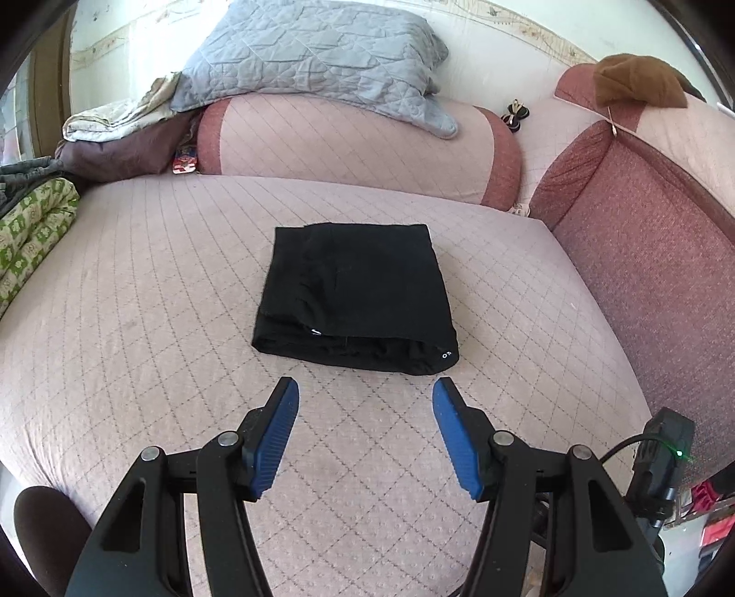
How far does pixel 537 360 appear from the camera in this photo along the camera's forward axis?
1.026 feet

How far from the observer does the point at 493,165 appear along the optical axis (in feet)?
1.822

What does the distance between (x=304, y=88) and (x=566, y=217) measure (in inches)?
28.97

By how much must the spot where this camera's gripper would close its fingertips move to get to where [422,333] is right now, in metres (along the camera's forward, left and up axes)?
(0.117, -0.051, 0.013)

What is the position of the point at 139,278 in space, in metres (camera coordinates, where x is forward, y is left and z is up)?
(0.304, 0.319, 0.043)

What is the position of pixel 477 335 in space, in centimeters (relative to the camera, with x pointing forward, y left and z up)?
(32.7, -13.8, -3.4)

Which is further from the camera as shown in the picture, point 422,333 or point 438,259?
point 438,259

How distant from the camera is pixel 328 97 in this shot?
0.490 metres

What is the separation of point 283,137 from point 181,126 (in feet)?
0.936

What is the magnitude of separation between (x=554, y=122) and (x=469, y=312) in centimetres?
65.0

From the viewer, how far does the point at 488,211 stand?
23.26 inches

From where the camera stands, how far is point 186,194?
0.469 meters

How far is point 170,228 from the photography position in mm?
384

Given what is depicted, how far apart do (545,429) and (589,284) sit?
46.4cm

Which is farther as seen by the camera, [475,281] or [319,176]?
[319,176]

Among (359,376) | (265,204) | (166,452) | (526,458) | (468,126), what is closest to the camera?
(526,458)

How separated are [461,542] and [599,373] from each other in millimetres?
317

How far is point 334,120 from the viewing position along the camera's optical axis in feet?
1.676

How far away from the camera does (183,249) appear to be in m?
0.355

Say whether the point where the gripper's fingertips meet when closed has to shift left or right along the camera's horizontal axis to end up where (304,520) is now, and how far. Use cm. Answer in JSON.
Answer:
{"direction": "left", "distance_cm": 4.8}

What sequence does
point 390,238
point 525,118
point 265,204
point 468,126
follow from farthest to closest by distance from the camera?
point 525,118 > point 468,126 > point 265,204 > point 390,238

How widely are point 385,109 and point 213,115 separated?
411mm

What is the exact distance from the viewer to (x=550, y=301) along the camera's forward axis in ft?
1.308

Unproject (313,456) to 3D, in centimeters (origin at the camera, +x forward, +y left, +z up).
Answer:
(21.1, 4.4, -12.5)

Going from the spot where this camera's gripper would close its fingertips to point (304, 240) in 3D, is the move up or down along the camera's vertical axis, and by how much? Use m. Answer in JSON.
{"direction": "up", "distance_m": 0.114}

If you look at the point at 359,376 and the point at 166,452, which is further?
the point at 359,376

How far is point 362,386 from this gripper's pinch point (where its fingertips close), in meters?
0.141
